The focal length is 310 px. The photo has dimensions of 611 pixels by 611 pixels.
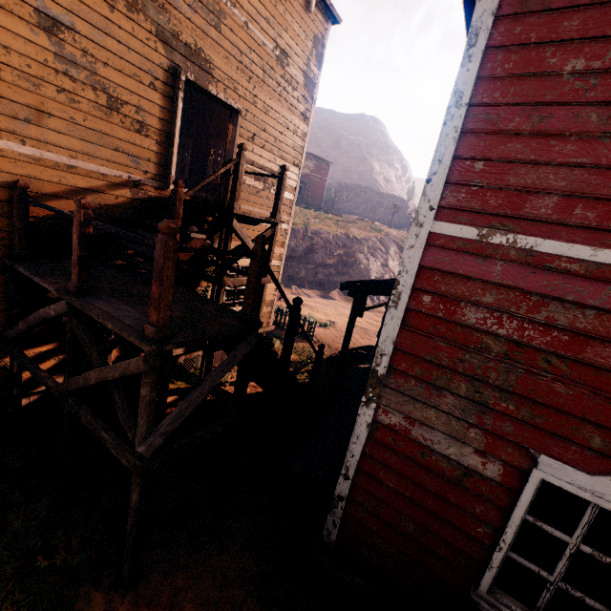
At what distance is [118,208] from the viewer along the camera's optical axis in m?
5.98

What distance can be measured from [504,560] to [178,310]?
15.2 ft

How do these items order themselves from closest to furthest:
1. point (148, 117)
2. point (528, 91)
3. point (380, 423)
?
point (528, 91) < point (380, 423) < point (148, 117)

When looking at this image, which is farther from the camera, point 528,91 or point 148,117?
point 148,117

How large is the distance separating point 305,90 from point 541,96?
8.78m

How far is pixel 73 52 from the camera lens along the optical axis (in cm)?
475

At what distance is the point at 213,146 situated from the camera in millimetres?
12164

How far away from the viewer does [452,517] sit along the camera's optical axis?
303 centimetres

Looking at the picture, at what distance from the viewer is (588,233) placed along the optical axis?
2324 millimetres

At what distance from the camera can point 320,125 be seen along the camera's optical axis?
77438 millimetres

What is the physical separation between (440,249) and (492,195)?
59 centimetres

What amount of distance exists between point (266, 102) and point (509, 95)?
740 cm

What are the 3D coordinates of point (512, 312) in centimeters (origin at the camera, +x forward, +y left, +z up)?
(261, -177, -6)

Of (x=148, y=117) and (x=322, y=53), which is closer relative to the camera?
(x=148, y=117)

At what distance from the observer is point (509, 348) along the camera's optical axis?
2662 mm

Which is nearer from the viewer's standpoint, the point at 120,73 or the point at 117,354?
the point at 120,73

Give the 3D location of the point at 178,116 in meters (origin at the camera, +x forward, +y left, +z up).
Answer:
(6.28, 2.62, 3.87)

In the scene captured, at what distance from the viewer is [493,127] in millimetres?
2562

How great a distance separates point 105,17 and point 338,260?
2303 centimetres

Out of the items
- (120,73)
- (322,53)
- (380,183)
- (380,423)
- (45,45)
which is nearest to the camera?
(380,423)

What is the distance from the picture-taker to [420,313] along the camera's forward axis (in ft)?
9.91

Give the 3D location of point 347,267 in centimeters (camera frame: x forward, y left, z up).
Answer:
(2720, -370, 336)

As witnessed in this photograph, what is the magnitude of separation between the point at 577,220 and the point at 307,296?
2102 cm
